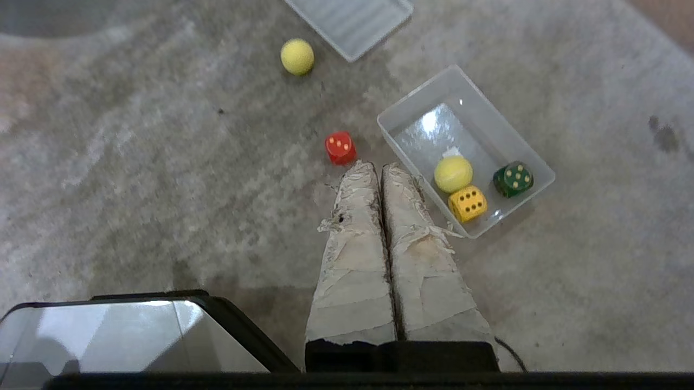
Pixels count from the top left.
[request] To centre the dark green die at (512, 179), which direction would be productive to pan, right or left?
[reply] right
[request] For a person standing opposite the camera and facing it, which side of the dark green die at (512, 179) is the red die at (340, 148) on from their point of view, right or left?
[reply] right
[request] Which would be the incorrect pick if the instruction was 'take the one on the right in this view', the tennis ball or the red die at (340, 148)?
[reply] the red die
